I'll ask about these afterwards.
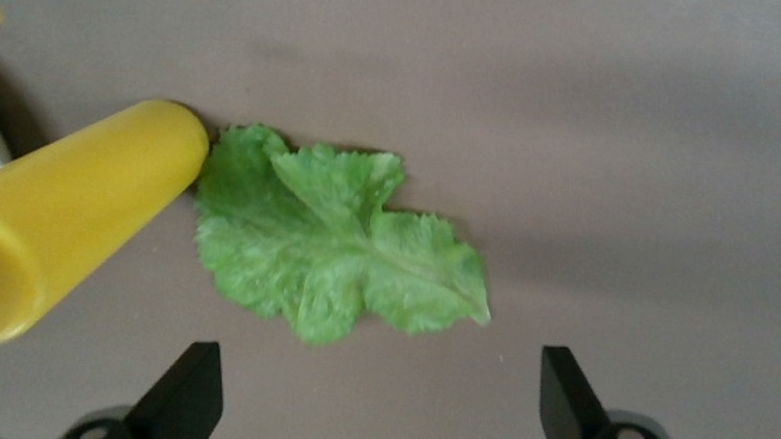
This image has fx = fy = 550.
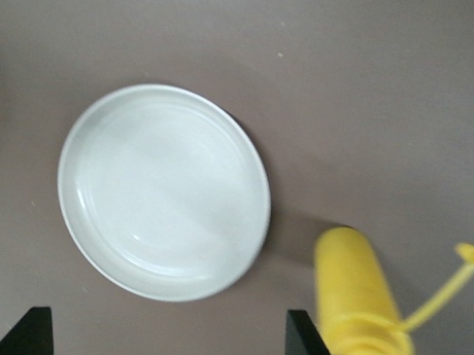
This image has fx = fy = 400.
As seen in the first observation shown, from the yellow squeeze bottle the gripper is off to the right.
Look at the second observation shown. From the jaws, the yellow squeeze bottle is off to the right as seen in the photo.
